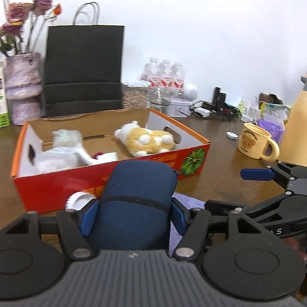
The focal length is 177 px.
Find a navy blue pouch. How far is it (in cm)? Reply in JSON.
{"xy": [138, 196], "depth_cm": 13.2}
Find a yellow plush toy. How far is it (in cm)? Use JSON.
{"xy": [147, 141], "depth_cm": 34.6}
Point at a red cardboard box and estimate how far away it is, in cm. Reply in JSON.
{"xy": [53, 186], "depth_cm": 20.3}
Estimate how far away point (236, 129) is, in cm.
63.5
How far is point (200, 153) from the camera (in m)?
0.30
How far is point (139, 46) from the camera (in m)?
0.60
